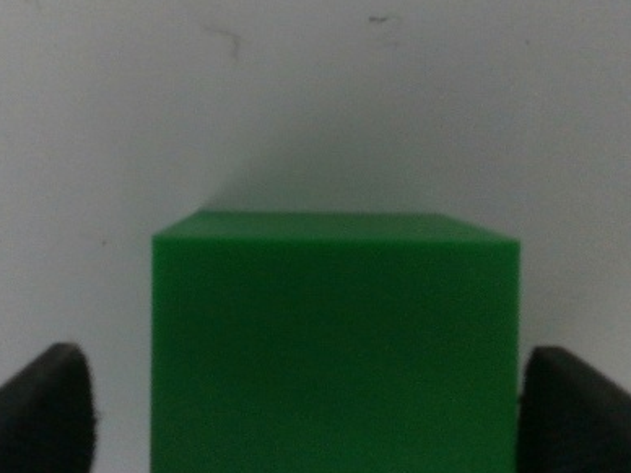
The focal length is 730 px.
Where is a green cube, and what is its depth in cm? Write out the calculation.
Position in the image: (334, 366)
Endpoints: (154, 352), (516, 356)
Span in the image = √((516 - 154)² + (356 - 352)²) = 362 px
True span ≈ 5.3 cm
Depth = focal length × true span / span in the image = 730 × 5.3 / 362 = 10.7 cm
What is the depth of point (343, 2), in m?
0.158
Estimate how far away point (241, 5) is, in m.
0.157
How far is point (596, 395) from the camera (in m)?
0.098
